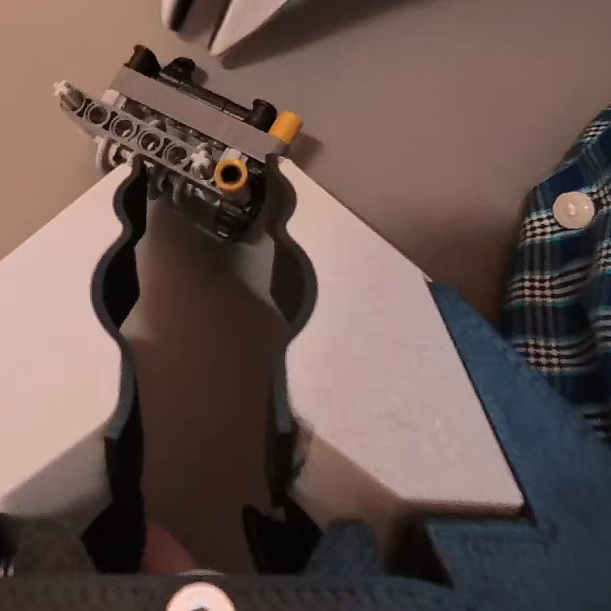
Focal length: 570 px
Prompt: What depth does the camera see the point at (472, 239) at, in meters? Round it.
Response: Roughly 0.19 m.

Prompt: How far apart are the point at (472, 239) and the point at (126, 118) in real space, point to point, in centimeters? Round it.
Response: Roughly 11 cm.

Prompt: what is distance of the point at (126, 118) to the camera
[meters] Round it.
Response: Roughly 0.14 m.

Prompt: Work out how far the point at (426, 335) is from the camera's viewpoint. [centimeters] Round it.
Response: Roughly 9 cm.

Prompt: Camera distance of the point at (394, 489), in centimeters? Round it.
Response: Roughly 7 cm.

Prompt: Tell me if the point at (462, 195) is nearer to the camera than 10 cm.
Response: No.

